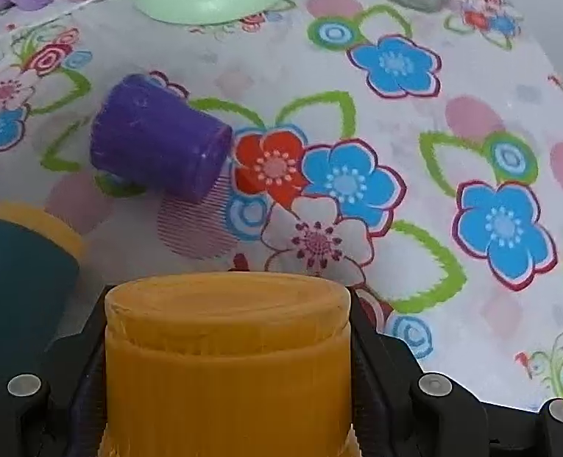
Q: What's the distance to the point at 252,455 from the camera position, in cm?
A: 7.8 cm
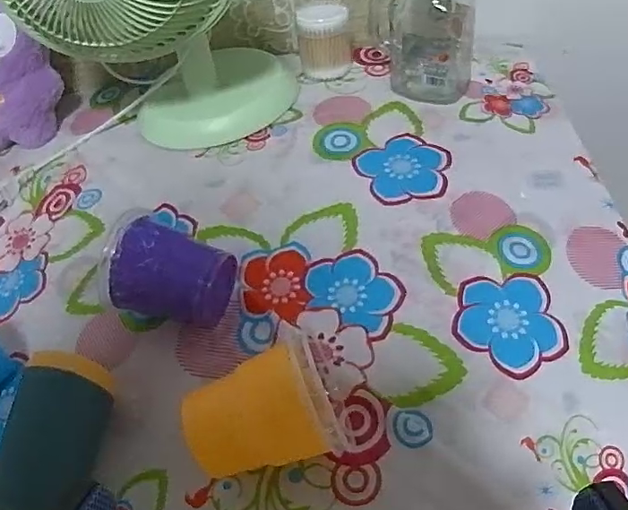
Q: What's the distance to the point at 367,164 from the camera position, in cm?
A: 48.6 cm
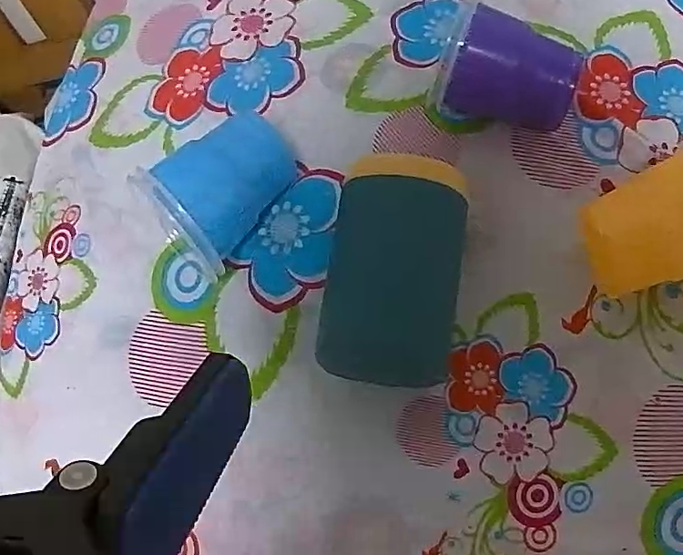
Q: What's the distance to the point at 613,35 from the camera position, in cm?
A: 34.5 cm
